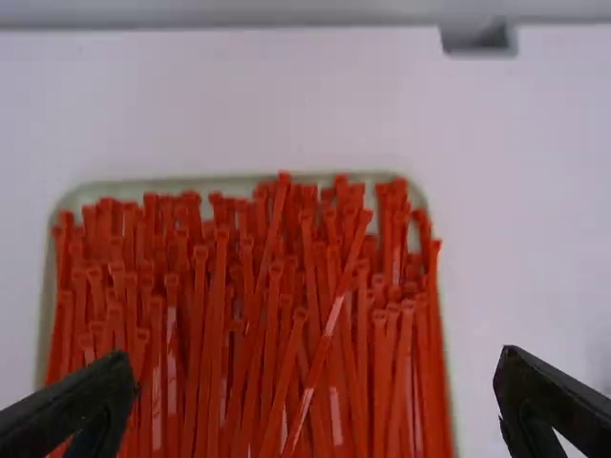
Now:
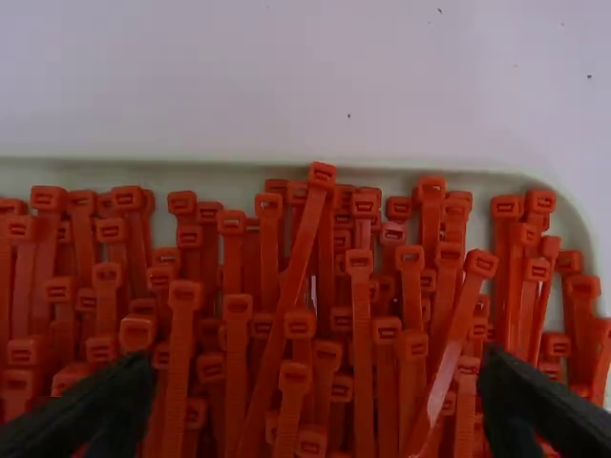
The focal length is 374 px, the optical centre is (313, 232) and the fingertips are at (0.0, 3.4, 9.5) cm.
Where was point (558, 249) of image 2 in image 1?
[410, 208]
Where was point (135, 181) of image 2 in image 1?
[191, 188]
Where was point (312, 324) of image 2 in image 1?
[283, 248]
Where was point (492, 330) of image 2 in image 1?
[379, 250]
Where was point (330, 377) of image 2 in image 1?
[293, 271]
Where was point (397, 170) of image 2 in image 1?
[325, 174]
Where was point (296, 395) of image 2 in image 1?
[277, 277]
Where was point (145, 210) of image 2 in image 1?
[197, 202]
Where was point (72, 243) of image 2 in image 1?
[162, 220]
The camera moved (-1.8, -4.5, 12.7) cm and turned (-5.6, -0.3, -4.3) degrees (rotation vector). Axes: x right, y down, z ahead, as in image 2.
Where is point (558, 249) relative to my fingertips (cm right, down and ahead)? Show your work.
Match in image 1: (410, 208)
Lens distortion: small
Without the rotation = (410, 208) rotated by (5.6, 0.3, 4.3) degrees = (416, 178)
Parallax in x = 416 - 558 = -142 px
Pixels from centre = 416 - 313 = 103 px
Depth = (focal length * move right - pixels from centre * move ahead) / parallax = (374 * (-1.8) - 103 * 12.7) / (-142) = (-673.2 - 1308.1) / (-142) = -1981.3 / (-142) = 14.0 cm
Right of the camera = (x - centre x) * depth / focal length = (558 - 313) * 14.0 / 374 = 9.2 cm
Down from the camera = (y - centre y) * depth / focal length = (249 - 232) * 14.0 / 374 = 0.6 cm
From the fingertips = (right, down, depth) - fingertips = (9.2, 0.6, 14.0) - (0.0, 3.4, 9.5) = (9.2, -2.8, 4.5) cm
Between the fingers? no
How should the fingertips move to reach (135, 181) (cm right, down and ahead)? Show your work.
Match in image 1: (191, 188)
Lens distortion: small
Without the rotation = (191, 188) rotated by (5.6, 0.3, 4.3) degrees = (196, 141)
Parallax in x = 196 - 135 = 61 px
Pixels from centre = 196 - 313 = -117 px
Depth = (focal length * move right - pixels from centre * move ahead) / parallax = (374 * (-1.8) - (-117) * 12.7) / 61 = (-673.2 - (-1485.9)) / 61 = 812.7 / 61 = 13.3 cm
Right of the camera = (x - centre x) * depth / focal length = (135 - 313) * 13.3 / 374 = -6.3 cm
Down from the camera = (y - centre y) * depth / focal length = (181 - 232) * 13.3 / 374 = -1.8 cm
From the fingertips = (right, down, depth) - fingertips = (-6.3, -1.8, 13.3) - (0.0, 3.4, 9.5) = (-6.3, -5.2, 3.8) cm
Between the fingers? no
